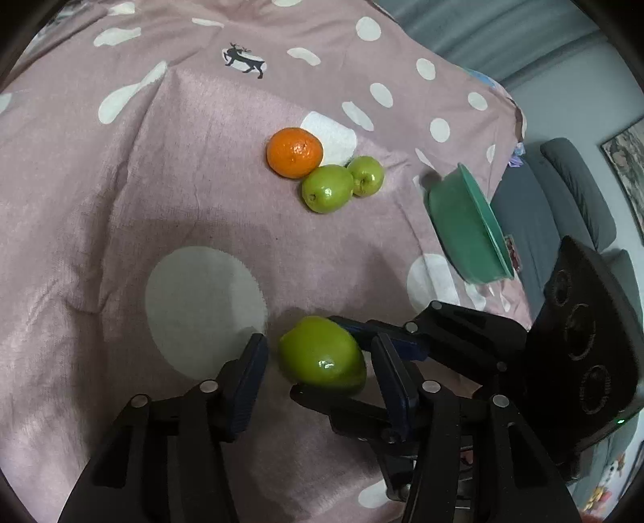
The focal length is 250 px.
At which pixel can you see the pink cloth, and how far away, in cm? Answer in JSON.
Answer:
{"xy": [160, 181], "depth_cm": 11.2}

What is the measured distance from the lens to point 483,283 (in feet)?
1.05

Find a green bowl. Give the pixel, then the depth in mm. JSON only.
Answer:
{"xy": [459, 225], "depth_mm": 282}

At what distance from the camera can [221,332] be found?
0.11m

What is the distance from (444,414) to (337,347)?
0.06 metres

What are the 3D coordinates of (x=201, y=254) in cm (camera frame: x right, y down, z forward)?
(-6.3, -1.0, 12.1)

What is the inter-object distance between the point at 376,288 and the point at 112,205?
0.19 m

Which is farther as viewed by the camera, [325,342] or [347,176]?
[347,176]

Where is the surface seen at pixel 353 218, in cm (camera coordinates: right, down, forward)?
(3.0, -5.0, 21.6)

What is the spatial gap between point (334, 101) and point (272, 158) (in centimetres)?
23.9

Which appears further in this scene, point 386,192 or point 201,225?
point 386,192

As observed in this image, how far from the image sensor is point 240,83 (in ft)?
0.50

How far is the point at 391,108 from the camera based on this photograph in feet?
1.49

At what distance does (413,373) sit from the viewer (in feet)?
0.28

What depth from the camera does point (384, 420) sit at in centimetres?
8.7

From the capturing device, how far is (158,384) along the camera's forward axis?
8.3 centimetres

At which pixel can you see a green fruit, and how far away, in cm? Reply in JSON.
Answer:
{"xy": [314, 362], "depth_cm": 10.1}

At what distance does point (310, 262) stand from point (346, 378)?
0.284 ft

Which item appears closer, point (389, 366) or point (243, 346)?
point (389, 366)

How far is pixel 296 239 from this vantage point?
0.552 feet
